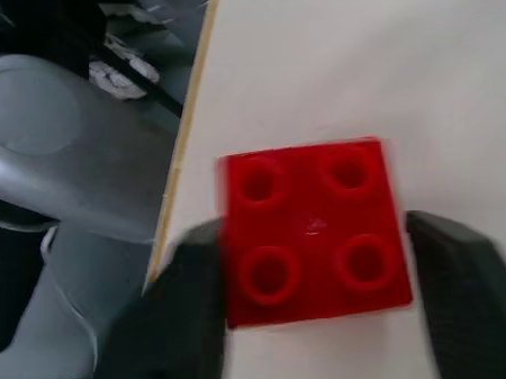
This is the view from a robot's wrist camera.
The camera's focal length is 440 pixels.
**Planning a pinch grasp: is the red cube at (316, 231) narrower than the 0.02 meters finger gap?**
Nope.

